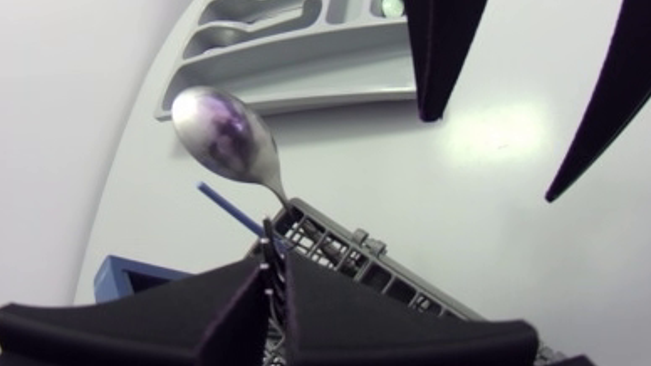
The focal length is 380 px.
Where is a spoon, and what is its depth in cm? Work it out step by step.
Position in the image: (220, 135)
Edge pixels: (175, 96), (281, 181)
Size in the image = sqrt((281 - 175)^2 + (181 - 96)^2) = 136 px
Real size ≈ 6.9 cm
Depth = focal length * real size / size in the image = 380 * 6.9 / 136 = 19.3 cm
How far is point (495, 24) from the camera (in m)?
0.32
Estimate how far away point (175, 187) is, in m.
0.49
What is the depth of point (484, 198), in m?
0.27
